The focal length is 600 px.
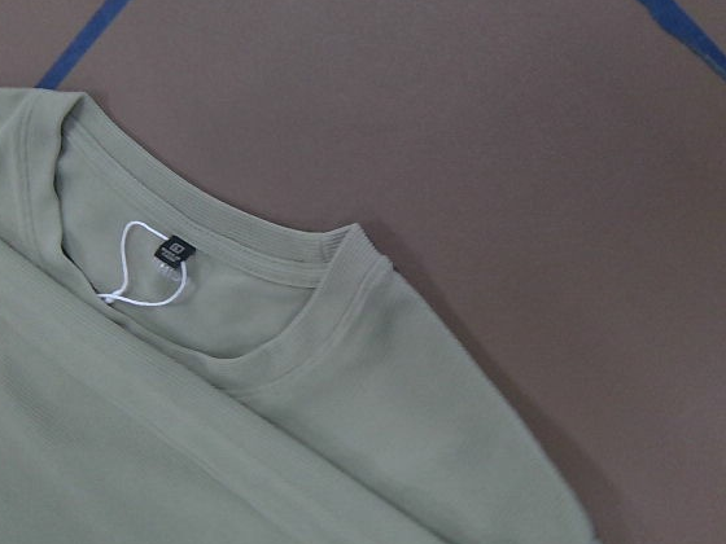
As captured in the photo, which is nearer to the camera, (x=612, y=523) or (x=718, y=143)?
(x=718, y=143)

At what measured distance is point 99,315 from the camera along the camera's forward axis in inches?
12.46

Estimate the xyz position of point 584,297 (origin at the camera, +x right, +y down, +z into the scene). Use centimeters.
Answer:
(9.3, 1.1, 25.0)

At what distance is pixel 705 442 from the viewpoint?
241 millimetres

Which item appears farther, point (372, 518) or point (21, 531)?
point (21, 531)

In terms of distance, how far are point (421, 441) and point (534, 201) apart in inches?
4.71

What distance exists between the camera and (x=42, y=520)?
1.123ft

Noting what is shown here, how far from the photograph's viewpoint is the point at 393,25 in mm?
263

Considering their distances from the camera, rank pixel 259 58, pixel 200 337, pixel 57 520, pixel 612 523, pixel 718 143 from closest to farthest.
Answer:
pixel 718 143
pixel 612 523
pixel 259 58
pixel 200 337
pixel 57 520

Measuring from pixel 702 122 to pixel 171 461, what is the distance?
0.957 ft

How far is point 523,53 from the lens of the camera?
0.247 meters

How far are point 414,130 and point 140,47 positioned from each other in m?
0.147

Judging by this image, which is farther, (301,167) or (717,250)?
(301,167)

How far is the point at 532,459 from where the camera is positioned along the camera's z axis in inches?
10.33

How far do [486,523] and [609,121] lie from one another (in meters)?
0.183

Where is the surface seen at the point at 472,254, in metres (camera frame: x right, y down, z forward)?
(0.048, -0.008, 0.262)

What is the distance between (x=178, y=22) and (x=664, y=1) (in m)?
0.219

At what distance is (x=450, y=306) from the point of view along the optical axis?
26.7 centimetres

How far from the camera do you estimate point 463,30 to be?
0.832 ft

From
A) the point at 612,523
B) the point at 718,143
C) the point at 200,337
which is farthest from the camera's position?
the point at 200,337

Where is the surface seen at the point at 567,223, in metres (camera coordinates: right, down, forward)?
(0.085, -0.020, 0.249)

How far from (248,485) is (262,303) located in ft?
0.301

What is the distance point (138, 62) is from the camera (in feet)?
0.987
